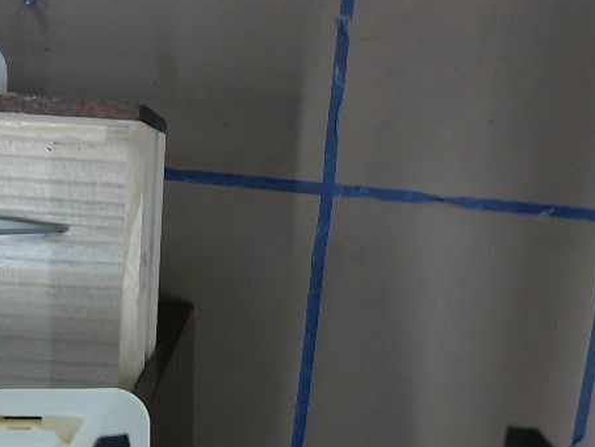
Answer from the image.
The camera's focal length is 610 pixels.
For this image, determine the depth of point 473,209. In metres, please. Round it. 0.50 metres
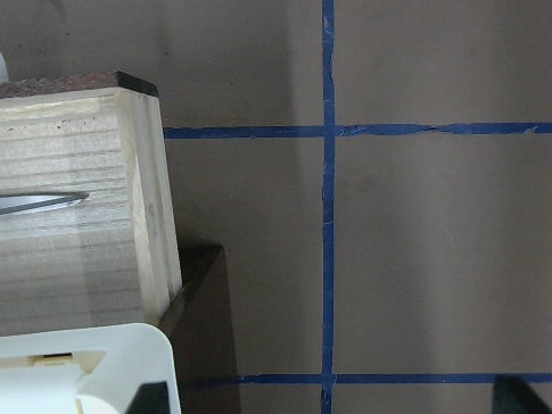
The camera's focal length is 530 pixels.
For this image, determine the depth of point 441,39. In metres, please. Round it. 0.45 metres
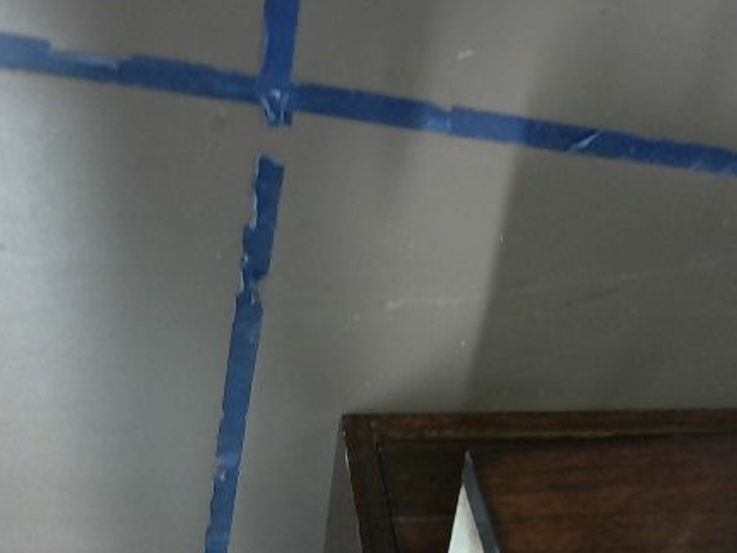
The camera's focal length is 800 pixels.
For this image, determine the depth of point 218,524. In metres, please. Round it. 0.35 metres
